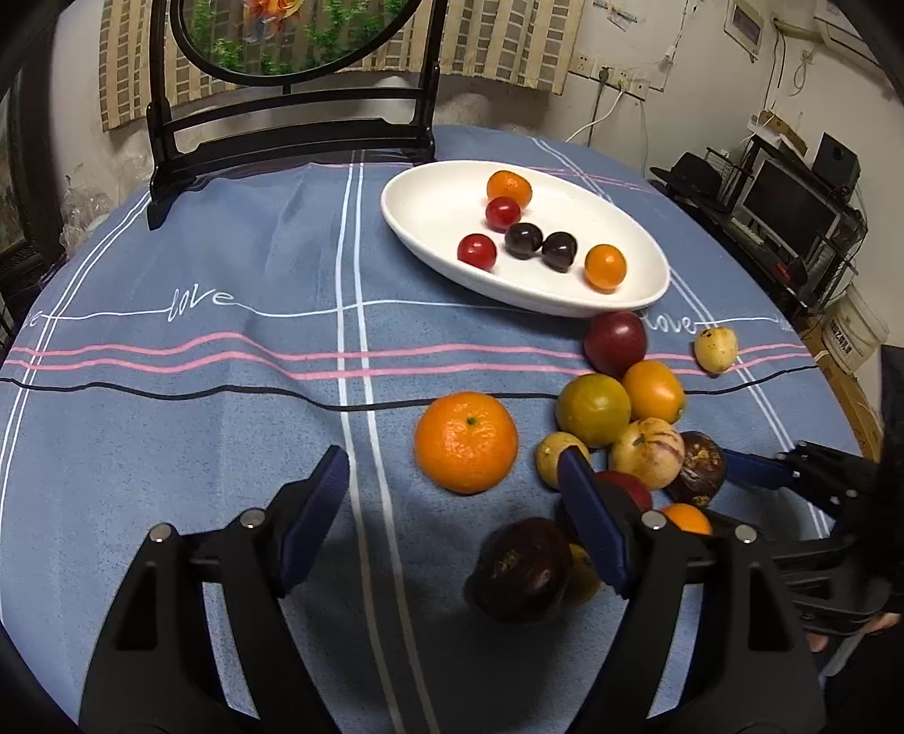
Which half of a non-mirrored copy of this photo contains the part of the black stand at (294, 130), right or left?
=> left
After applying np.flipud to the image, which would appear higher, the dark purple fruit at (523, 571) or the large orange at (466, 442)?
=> the dark purple fruit
